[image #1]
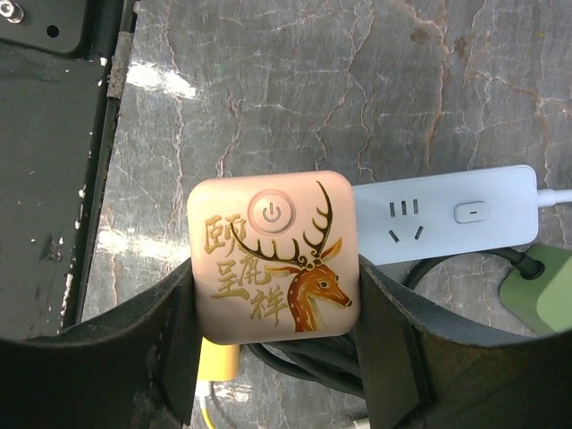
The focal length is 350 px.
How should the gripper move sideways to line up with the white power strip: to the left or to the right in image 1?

right

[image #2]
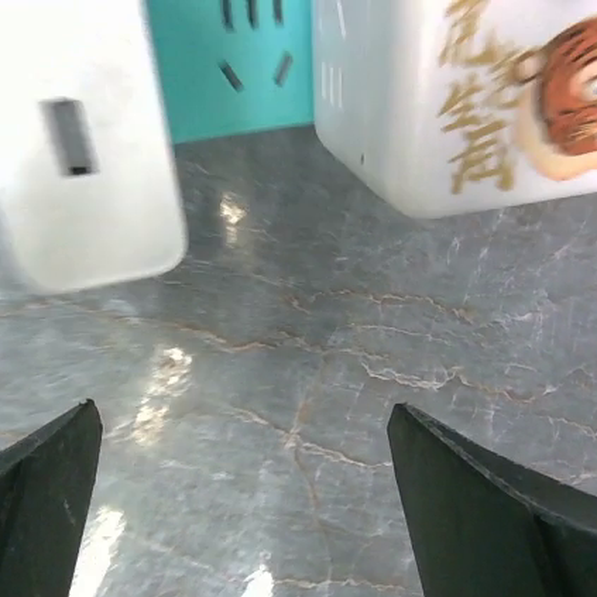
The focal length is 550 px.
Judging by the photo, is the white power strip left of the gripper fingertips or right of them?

left

